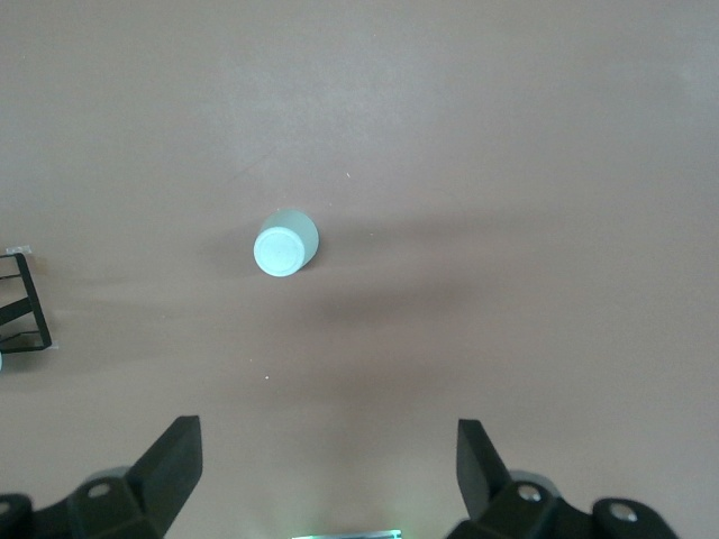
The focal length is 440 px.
[request] i need the depth for the surface at 127,282
No need to be exact. Don't use digits.
[reply] Five hundred sixty-eight millimetres.
[request] Would you say the surface at 552,449 sits under 500 millimetres away from the camera?
[reply] No.
[request] What's the camera depth reading for the surface at 501,262? No need to be exact. Don't use digits.
[reply] Five hundred seventy-two millimetres.
[request] How far would I have to move to get from the surface at 127,282 to the surface at 397,434 in a straight line? No need to be exact. Don't use digits.
[reply] Four hundred twenty-nine millimetres.
[request] For this image, determine the depth of the surface at 32,421. No need to be exact. Don't use digits.
[reply] Six hundred seventeen millimetres.
[request] Camera distance of the surface at 397,434? No need to be exact. Don't use digits.
[reply] Six hundred thirty-five millimetres.
[request] Looking at this photo, what's the depth of the surface at 185,20? No need to be exact. Don't use digits.
[reply] Four hundred ninety millimetres.
[request] What is the distance between the camera and the surface at 326,280? No need to be exact. Don't use digits.
[reply] Five hundred seventy-three millimetres.
